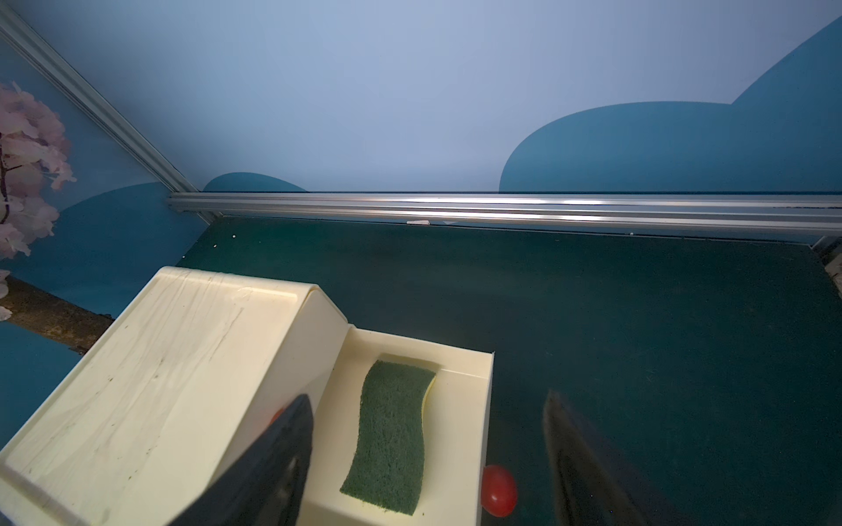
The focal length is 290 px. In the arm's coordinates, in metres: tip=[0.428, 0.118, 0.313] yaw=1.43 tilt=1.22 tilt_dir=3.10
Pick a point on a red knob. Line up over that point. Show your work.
Red knob: pixel (500, 489)
Spot straight below the gripper: (482, 490)
Error right in the picture ~ 0.013 m
Error up in the picture ~ 0.001 m
Picture right, in the arm's axes = (cos(yaw), sin(yaw)) = (cos(1.43), sin(1.43)) = (0.140, 0.990)
Picture up, in the arm's axes = (-sin(yaw), cos(yaw)) = (-0.990, 0.140)
Move = error right * picture right + error up * picture up = 0.013 * (0.140, 0.990) + 0.001 * (-0.990, 0.140) = (0.001, 0.013) m
Goal = tip + move = (0.428, 0.118) + (0.001, 0.013) = (0.429, 0.131) m
Distance to move = sqrt(0.001**2 + 0.013**2) = 0.013 m
Already lined up (within 0.02 m)? 0.013 < 0.02, so yes
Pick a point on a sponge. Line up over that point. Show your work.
Sponge: pixel (392, 432)
Spot straight below the gripper: (482, 490)
Error right in the picture ~ -0.081 m
Error up in the picture ~ 0.043 m
Picture right, in the arm's axes = (cos(yaw), sin(yaw)) = (cos(1.43), sin(1.43)) = (0.140, 0.990)
Picture up, in the arm's axes = (-sin(yaw), cos(yaw)) = (-0.990, 0.140)
Move = error right * picture right + error up * picture up = -0.081 * (0.140, 0.990) + 0.043 * (-0.990, 0.140) = (-0.054, -0.074) m
Goal = tip + move = (0.428, 0.118) + (-0.054, -0.074) = (0.374, 0.044) m
Distance to move = sqrt((-0.054)**2 + (-0.074)**2) = 0.092 m
Already lined up (within 0.02 m)? 0.092 >= 0.02, so no
